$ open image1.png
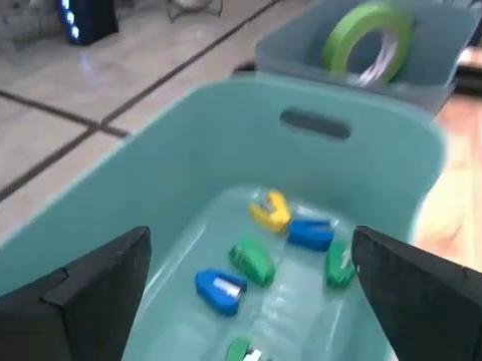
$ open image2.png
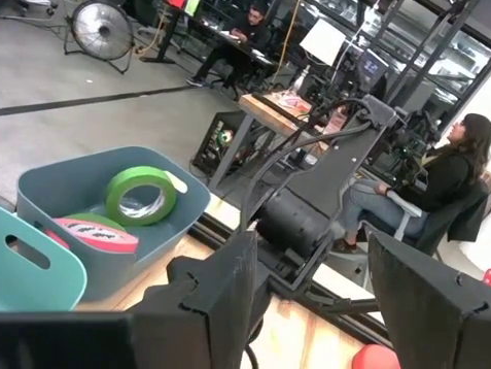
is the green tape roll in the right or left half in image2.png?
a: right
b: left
b: left
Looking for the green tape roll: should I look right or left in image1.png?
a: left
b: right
b: right
